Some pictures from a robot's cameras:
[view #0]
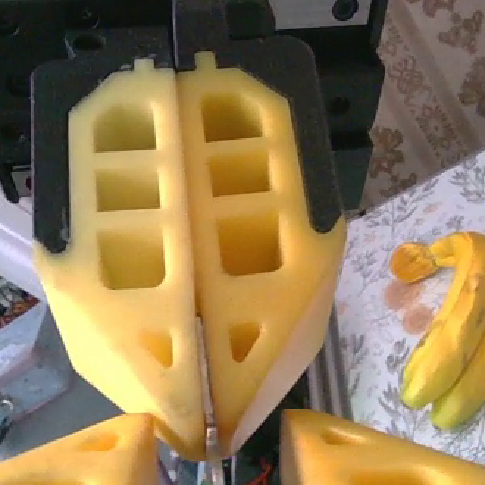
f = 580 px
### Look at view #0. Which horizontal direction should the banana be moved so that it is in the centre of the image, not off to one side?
left

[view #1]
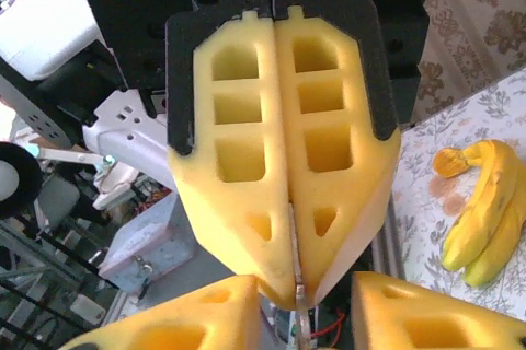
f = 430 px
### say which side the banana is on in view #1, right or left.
right

